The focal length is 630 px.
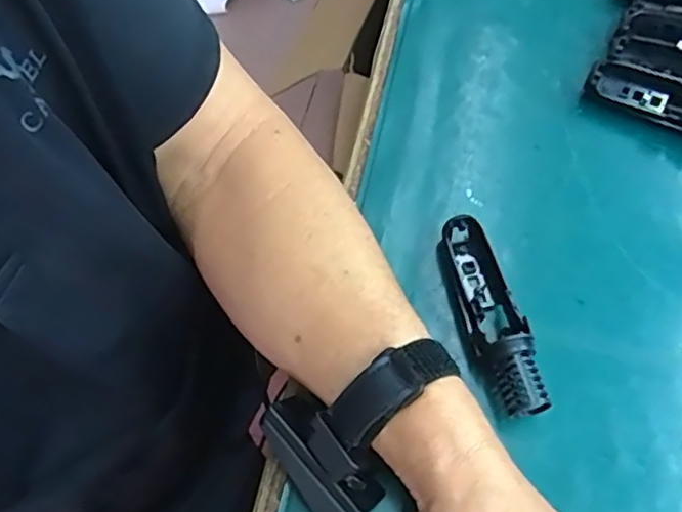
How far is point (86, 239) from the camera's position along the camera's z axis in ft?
0.889

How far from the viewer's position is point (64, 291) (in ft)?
0.908

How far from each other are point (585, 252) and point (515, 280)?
50 mm

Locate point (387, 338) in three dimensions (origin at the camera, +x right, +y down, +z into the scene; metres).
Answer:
(0.022, 0.039, 0.293)

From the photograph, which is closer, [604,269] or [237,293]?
[237,293]

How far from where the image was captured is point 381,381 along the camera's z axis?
28.0 cm

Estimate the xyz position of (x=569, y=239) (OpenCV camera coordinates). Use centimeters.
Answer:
(14.4, -1.0, 39.4)

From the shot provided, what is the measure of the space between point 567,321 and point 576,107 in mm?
164

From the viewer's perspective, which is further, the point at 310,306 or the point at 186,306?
the point at 186,306

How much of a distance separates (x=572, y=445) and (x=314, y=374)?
14.8cm

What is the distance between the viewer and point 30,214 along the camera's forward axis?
247 mm

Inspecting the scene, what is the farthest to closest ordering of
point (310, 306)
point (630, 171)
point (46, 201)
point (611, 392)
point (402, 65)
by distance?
point (402, 65) → point (630, 171) → point (611, 392) → point (310, 306) → point (46, 201)

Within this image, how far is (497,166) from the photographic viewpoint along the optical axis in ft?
1.394

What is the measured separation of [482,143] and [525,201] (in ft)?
0.174

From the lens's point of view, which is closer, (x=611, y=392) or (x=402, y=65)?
(x=611, y=392)

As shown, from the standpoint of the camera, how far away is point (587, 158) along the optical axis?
424 millimetres

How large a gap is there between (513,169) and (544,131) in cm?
3.8

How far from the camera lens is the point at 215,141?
0.324 meters

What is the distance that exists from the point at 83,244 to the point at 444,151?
0.251 metres

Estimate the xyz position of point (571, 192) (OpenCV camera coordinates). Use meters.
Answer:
(0.150, -0.041, 0.409)

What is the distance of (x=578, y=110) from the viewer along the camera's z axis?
443 mm

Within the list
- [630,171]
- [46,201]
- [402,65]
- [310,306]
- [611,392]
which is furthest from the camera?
[402,65]

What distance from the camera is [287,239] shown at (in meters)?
0.312
